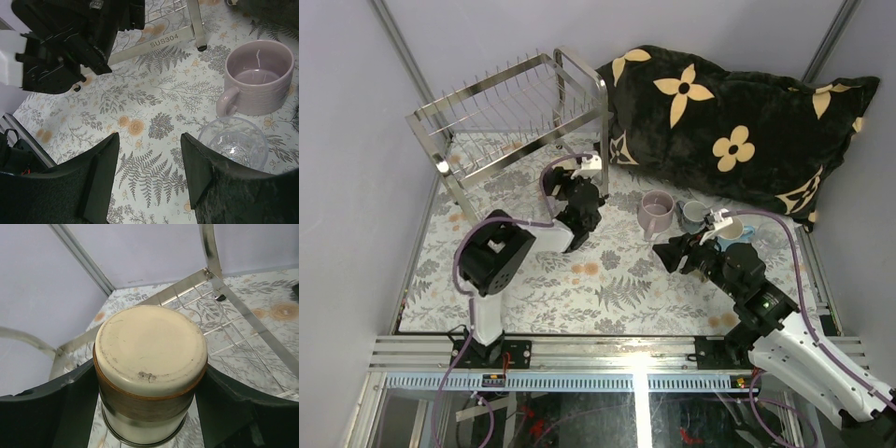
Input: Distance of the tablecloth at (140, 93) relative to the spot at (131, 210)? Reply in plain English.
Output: Taking depth into account, the spot at (131, 210) and the tablecloth at (140, 93) are 25.7 centimetres apart.
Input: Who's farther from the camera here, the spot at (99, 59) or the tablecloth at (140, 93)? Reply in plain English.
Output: Of the spot at (99, 59) and the tablecloth at (140, 93), the more distant from the viewpoint is the tablecloth at (140, 93).
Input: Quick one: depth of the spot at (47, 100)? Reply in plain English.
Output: From where the picture was taken, the spot at (47, 100) is about 60.8 centimetres away.
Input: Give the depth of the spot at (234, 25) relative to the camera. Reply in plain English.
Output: The spot at (234, 25) sits 43.3 centimetres from the camera.
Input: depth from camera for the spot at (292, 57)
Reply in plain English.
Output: The distance from the camera to the spot at (292, 57) is 25.0 centimetres.
